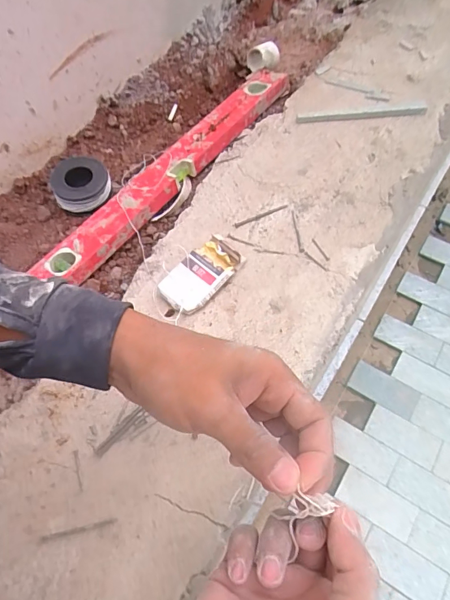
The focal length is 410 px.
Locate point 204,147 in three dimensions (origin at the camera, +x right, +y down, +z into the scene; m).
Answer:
(-0.032, -0.236, 0.636)

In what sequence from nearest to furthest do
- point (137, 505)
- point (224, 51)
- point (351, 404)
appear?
point (137, 505), point (224, 51), point (351, 404)

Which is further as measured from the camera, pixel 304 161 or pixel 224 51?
pixel 224 51

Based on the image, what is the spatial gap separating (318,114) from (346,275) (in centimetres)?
29.6

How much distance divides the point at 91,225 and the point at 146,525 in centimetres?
37.9

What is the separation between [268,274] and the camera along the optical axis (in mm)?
513

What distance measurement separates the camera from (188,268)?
498mm

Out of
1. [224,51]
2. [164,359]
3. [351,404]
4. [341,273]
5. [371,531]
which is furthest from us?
[351,404]

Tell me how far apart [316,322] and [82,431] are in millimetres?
284

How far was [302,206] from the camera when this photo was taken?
56.9 cm

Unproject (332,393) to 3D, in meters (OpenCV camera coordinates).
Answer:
(0.333, 0.289, 1.275)

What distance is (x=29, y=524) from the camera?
0.396m

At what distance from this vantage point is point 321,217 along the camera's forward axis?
0.559 m

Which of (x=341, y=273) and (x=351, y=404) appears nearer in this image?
(x=341, y=273)

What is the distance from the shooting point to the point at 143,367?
0.213m

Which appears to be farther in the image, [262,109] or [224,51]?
[224,51]

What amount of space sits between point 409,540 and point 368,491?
144 millimetres

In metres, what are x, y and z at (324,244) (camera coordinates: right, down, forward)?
(0.129, -0.072, 0.534)

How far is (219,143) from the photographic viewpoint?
25.41 inches

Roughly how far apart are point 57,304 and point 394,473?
1.156m

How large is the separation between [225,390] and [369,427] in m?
1.104

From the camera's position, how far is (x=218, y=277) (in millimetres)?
491

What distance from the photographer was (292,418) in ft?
0.745
